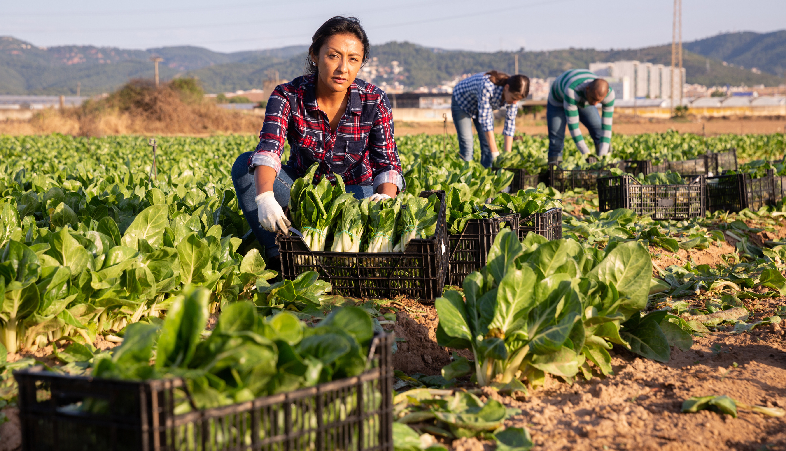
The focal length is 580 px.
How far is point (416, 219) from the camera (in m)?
3.27
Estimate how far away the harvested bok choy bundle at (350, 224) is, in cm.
329.3
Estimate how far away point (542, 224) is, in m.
3.82
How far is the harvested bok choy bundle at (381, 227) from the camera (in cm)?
329.1
